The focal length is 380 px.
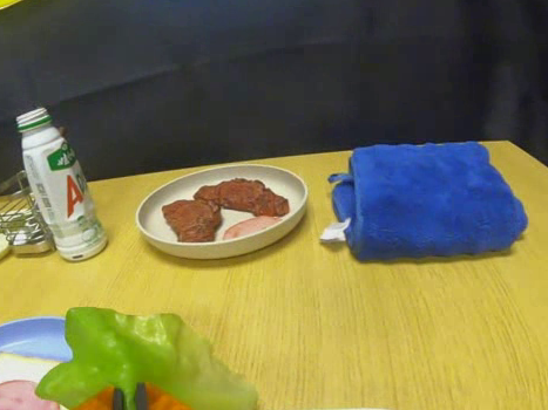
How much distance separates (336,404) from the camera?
215 millimetres

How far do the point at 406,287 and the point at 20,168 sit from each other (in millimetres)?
764

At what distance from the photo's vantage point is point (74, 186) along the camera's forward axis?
378mm

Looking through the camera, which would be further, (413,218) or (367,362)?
(413,218)

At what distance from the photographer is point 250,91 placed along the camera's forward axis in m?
0.64

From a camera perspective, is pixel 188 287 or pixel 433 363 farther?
pixel 188 287

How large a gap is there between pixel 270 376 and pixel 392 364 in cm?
9.2

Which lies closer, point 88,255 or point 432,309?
point 432,309

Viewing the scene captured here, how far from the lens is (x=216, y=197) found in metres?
0.48

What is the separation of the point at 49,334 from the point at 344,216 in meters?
0.32

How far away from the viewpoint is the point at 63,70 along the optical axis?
596 mm

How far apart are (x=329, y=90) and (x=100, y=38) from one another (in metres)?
0.42

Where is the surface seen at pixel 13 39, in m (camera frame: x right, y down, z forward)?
(-0.470, -0.403, 0.551)

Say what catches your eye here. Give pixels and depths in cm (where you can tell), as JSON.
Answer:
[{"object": "white bottle", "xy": [62, 188], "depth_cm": 36.7}, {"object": "leafy greens", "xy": [146, 361], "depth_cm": 13.7}, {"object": "folded blue towel", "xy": [427, 199], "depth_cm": 34.2}, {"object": "small wire rack", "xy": [18, 213]}, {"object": "wooden table", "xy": [421, 328], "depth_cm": 27.2}]

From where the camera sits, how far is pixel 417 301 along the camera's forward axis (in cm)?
29.8

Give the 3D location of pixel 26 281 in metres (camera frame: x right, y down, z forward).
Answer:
(-0.285, 0.105, 0.366)

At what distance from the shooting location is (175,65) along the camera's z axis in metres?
0.62

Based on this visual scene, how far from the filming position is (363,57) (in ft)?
2.04
